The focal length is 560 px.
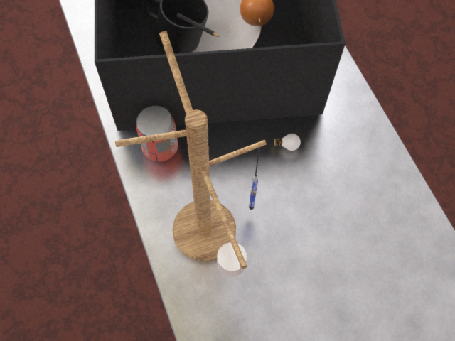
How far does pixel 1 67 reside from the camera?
2061 mm

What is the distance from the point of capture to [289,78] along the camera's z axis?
0.977m

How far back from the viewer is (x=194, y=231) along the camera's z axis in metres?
0.981

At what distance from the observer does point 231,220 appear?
99.1cm

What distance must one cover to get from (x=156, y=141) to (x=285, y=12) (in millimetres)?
442

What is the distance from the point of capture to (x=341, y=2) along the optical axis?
2.211 metres

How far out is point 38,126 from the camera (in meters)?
1.957

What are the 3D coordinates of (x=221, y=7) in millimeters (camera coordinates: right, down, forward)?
(-12, -327, 1128)

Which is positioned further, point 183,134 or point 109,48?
point 109,48

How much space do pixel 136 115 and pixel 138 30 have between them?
241 millimetres

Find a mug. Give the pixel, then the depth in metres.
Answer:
[175, 33], 1.025 metres

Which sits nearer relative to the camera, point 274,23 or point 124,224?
point 274,23

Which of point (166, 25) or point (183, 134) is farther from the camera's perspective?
point (166, 25)

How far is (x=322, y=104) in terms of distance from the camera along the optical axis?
41.97 inches

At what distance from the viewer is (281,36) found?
3.865 feet

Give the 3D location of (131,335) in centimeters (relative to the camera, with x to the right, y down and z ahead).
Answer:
(-28.2, 48.8, 166.1)

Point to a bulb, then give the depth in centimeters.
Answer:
[288,141], 104.3 centimeters

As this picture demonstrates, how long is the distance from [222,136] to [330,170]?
0.707 ft

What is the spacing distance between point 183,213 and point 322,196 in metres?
0.256
